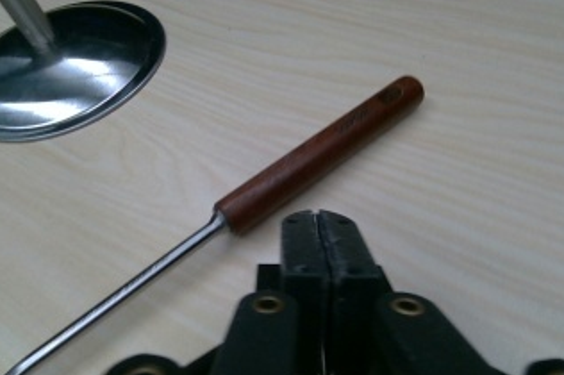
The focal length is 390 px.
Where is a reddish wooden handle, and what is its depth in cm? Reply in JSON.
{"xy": [293, 172], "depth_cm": 17.7}
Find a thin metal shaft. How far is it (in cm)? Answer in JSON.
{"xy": [49, 347], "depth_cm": 15.4}
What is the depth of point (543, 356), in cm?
13.9
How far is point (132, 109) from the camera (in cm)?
23.6
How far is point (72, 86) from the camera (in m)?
0.247
